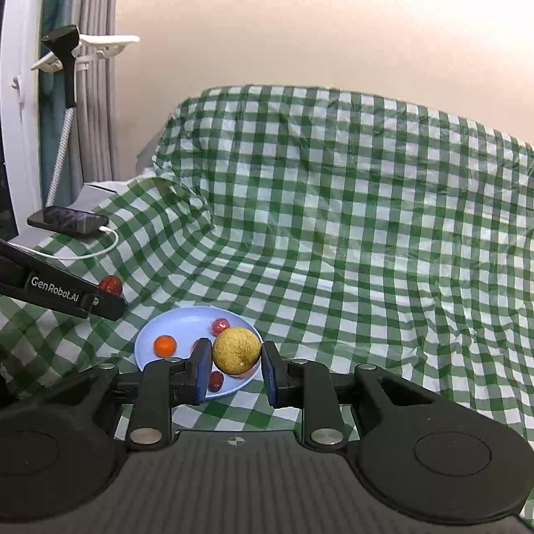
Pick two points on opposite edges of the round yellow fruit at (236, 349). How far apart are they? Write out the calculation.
True size ≈ 2.3 cm
Opposite edges: (234, 376), (238, 326)
Size in the image = √((238 − 234)² + (376 − 326)²) = 50 px
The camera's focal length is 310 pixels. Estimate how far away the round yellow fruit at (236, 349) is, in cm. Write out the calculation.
Depth = focal length × true size / size in the image = 310 × 2.3 / 50 = 14.3 cm
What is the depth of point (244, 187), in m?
0.773
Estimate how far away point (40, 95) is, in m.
0.775
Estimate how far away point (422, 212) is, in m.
0.663
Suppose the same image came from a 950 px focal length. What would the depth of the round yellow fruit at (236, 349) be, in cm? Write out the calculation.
Depth = focal length × true size / size in the image = 950 × 2.3 / 50 = 43.7 cm
